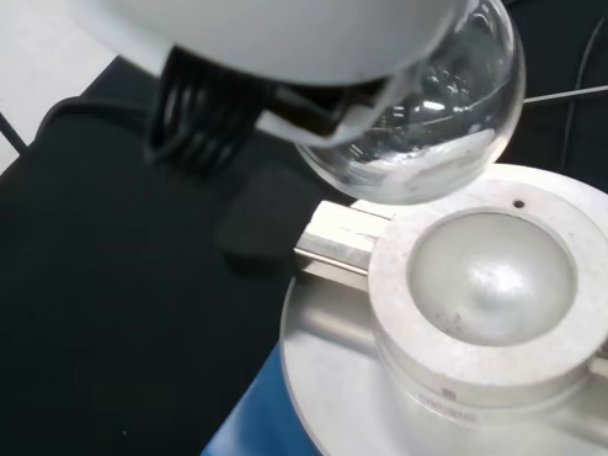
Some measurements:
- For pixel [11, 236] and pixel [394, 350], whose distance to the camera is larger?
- Pixel [11, 236].
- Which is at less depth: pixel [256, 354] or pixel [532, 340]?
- Pixel [532, 340].
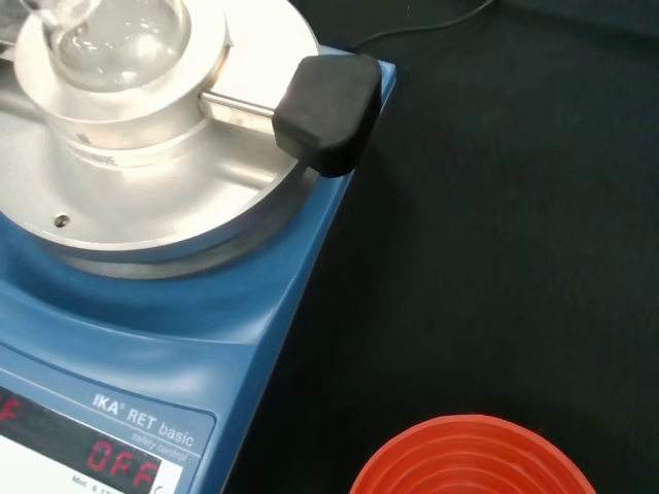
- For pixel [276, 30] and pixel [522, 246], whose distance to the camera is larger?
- Pixel [522, 246].
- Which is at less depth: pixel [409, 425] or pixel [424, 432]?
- Pixel [424, 432].
